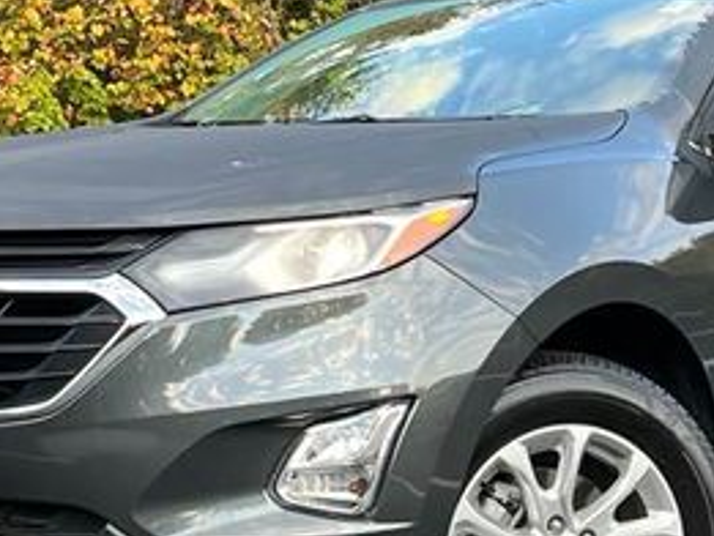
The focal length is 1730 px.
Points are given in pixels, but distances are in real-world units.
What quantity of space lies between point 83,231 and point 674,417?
1355 mm

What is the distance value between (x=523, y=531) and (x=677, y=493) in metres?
0.40

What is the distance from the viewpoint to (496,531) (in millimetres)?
3601

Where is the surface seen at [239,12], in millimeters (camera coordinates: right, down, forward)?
(-903, -1963, 13269)

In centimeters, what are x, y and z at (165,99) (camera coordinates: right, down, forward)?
(-148, -130, 1345)

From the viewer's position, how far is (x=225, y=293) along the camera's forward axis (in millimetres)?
3355

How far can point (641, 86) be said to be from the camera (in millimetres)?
4163

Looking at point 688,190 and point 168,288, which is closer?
point 168,288

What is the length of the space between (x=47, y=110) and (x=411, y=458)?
10.1 m

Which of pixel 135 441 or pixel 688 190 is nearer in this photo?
pixel 135 441

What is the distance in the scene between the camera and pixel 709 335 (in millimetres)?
3926

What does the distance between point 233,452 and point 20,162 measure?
954 millimetres

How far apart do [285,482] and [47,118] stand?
10040 mm

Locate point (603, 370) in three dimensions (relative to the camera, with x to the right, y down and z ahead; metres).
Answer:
(0.53, 0.22, 3.73)

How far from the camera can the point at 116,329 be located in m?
3.34

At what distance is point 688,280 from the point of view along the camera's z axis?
387cm

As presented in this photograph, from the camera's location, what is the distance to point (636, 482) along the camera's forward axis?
148 inches

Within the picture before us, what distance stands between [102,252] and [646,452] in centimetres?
127

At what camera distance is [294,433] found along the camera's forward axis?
333 centimetres

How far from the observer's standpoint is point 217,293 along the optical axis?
336 centimetres
